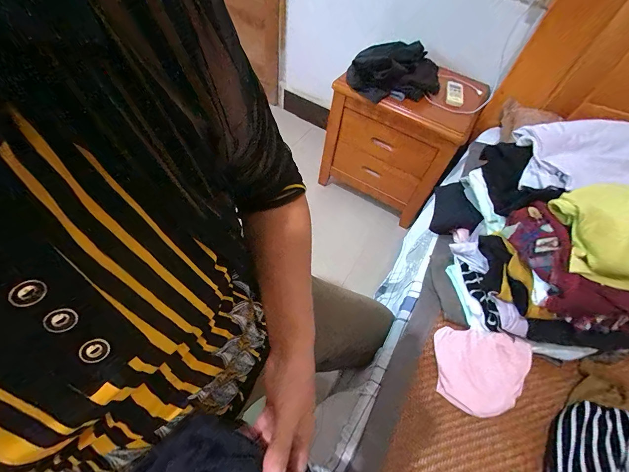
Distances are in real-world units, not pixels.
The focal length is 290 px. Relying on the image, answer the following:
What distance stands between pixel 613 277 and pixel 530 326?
12.7 cm

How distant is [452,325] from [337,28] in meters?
1.347

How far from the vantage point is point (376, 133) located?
42.42 inches

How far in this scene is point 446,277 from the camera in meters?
0.603

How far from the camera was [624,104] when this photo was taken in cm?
72.5

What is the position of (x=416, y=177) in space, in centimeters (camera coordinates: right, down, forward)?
(40.5, -23.3, 114.6)

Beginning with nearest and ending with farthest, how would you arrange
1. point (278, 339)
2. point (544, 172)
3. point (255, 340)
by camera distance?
point (278, 339) < point (255, 340) < point (544, 172)

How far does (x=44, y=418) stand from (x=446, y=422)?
506mm

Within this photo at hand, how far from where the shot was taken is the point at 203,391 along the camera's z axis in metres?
0.275

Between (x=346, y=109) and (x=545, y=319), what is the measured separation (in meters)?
0.936

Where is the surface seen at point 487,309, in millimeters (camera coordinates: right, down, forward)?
(299, 128, 500)

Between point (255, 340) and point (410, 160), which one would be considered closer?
point (255, 340)

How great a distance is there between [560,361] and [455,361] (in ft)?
0.675

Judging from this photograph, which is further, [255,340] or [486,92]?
[486,92]

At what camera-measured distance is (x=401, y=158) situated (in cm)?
110.2

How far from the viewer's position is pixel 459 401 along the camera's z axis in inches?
18.21

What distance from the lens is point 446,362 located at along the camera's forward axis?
49.2 centimetres

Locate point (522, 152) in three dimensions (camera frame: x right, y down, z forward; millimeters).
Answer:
(393, -158, 547)

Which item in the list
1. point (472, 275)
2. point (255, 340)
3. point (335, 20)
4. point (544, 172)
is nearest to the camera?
point (255, 340)

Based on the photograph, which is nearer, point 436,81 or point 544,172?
point 544,172

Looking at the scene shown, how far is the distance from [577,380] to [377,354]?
336 millimetres

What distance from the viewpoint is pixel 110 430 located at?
224 millimetres

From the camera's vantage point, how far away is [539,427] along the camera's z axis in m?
0.466
